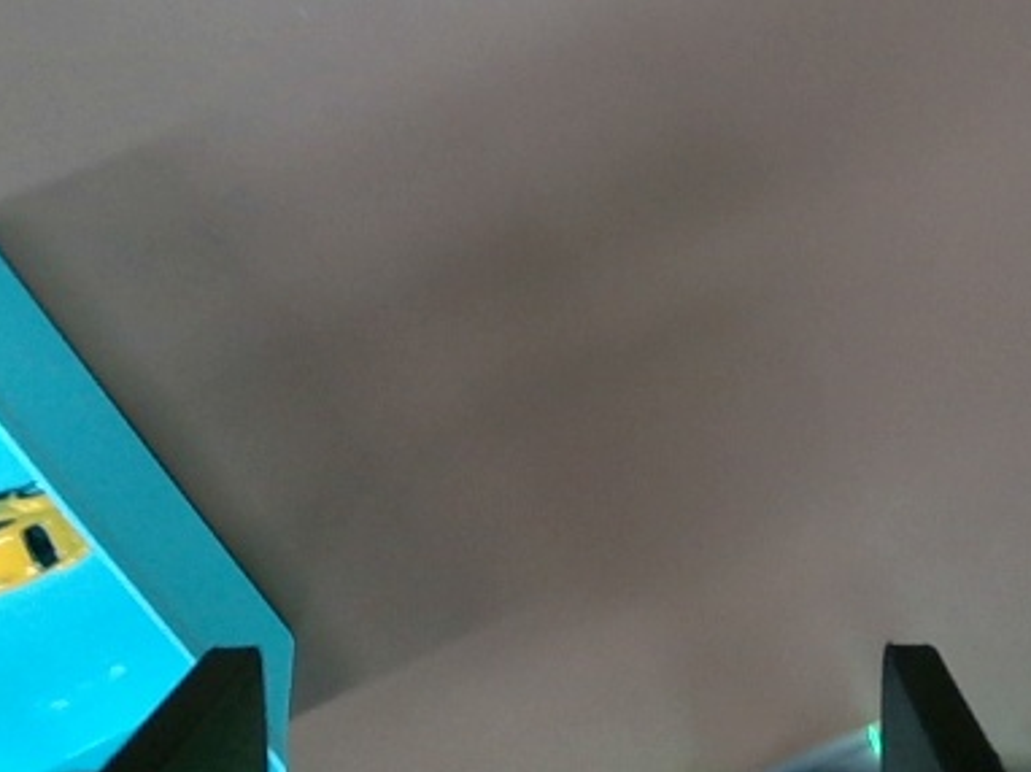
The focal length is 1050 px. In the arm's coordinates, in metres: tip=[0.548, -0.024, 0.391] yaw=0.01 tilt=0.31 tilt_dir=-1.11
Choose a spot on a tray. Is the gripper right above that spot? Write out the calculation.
Tray: at (71, 392)
Where the gripper would land: (510, 112)
Gap right in the picture ≈ -0.224 m
Gap up in the picture ≈ -0.120 m
Picture right, in the arm's axes = (cos(yaw), sin(yaw)) = (cos(0.01), sin(0.01)) = (1.000, 0.010)
Picture up, in the arm's axes = (-sin(yaw), cos(yaw)) = (-0.010, 1.000)
Move = gap right · picture right + gap up · picture up = -0.224 · (1.000, 0.010) + (-0.120) · (-0.010, 1.000) = (-0.223, -0.122) m
Target = tip + move = (0.548, -0.024) + (-0.223, -0.122) = (0.325, -0.146) m
Length of the move = √((-0.223)² + (-0.122)²) = 0.254 m
Lined up (within 0.02 m)? 0.254 ≥ 0.02, so no
